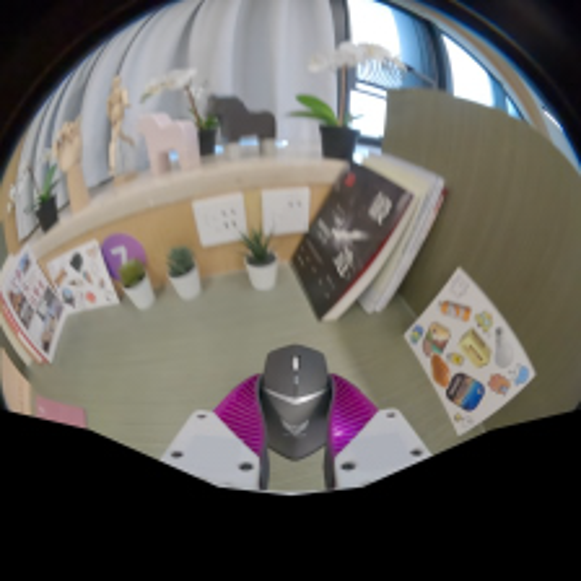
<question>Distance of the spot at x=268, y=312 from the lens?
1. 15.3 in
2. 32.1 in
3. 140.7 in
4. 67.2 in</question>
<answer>1</answer>
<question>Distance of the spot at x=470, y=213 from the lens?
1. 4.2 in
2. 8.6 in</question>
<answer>2</answer>
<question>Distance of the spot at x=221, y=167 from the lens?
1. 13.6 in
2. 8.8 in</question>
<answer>1</answer>
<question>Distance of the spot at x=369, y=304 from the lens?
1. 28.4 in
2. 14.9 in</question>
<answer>2</answer>
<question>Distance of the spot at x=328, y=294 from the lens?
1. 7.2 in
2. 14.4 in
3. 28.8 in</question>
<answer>2</answer>
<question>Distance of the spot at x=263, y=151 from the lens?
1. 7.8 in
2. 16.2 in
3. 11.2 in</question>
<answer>2</answer>
